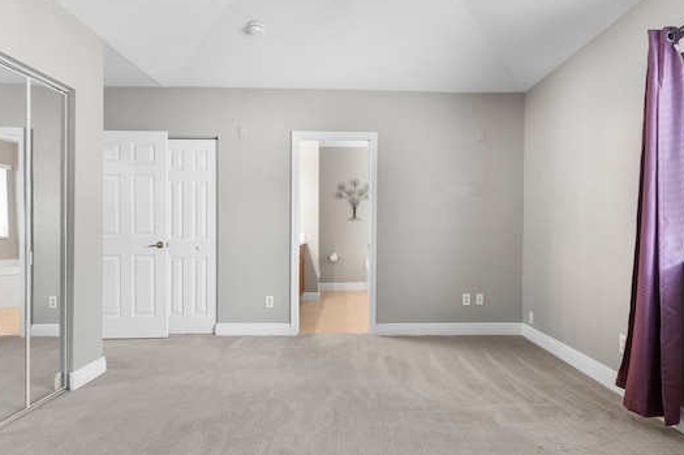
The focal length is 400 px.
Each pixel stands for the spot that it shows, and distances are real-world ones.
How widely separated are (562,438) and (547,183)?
7.96 feet

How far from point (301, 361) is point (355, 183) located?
13.8 ft

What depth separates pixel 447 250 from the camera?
4345 millimetres

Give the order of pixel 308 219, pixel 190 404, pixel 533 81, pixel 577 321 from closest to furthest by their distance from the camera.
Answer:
1. pixel 190 404
2. pixel 577 321
3. pixel 533 81
4. pixel 308 219

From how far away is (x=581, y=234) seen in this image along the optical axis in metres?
3.27

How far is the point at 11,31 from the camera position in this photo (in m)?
2.37

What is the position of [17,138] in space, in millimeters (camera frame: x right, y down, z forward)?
(-1947, -532, 2506)

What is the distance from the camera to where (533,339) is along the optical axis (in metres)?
4.06

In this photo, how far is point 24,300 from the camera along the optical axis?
2.59 metres

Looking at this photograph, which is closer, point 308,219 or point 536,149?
point 536,149

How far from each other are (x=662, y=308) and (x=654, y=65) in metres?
1.37

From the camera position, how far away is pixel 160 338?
13.8 ft

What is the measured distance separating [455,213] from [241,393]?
277 centimetres

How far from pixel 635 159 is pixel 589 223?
2.19 ft

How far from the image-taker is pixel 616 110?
2824mm

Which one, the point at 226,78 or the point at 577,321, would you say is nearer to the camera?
the point at 577,321

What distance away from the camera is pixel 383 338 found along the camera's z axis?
421 cm

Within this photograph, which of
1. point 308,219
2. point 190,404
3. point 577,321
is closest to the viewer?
point 190,404

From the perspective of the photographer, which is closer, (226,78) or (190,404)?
(190,404)

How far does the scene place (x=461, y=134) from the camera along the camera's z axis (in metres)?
4.34

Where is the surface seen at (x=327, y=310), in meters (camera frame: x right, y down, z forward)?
(-0.19, 1.16, 5.60)

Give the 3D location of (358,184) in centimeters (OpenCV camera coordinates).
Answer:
(31, -77, 720)

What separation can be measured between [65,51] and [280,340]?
117 inches
